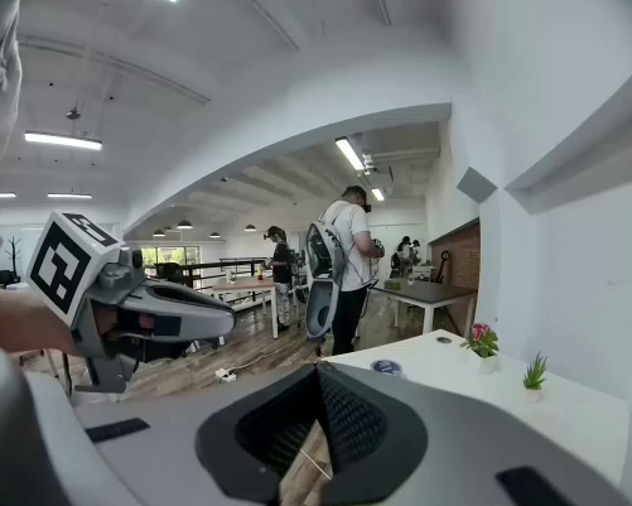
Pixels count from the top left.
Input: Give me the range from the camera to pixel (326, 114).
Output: Close to 55.7 in.
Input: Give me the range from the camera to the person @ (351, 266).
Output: Close to 56.3 in.
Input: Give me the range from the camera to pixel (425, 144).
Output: Close to 111.2 in.
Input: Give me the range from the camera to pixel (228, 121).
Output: Close to 78.7 in.
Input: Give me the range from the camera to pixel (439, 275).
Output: Close to 121.6 in.
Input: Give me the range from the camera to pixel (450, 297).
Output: Close to 55.8 in.
